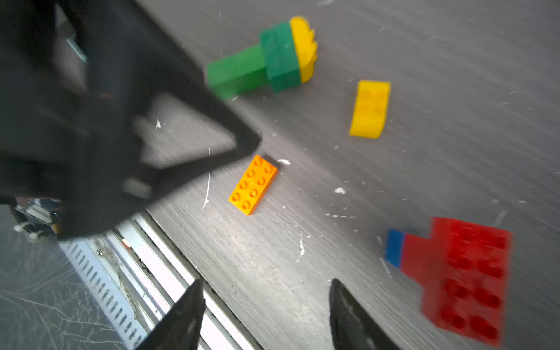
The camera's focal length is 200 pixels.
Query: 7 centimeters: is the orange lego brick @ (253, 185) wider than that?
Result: nope
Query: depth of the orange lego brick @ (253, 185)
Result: about 0.228 meters
